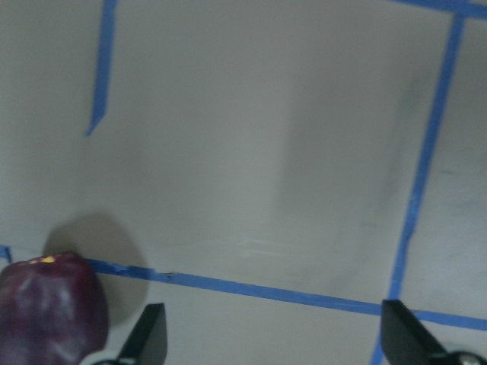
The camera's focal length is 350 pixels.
Does the red apple sit on the left-hand side of the gripper in this picture?
(A) Yes
(B) No
A
The red apple — how far ahead of the fingertips along the approach axis?
(A) 10 centimetres
(B) 6 centimetres
B
